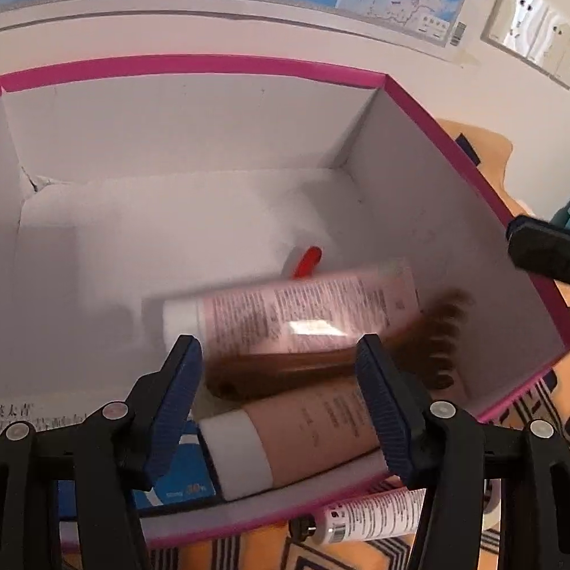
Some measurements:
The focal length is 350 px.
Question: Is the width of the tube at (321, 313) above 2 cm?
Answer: Yep

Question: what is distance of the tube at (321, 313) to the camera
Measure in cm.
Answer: 18.4 cm

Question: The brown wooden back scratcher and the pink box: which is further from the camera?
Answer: The pink box

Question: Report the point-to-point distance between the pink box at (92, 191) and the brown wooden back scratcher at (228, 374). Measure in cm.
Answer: 17.7 cm

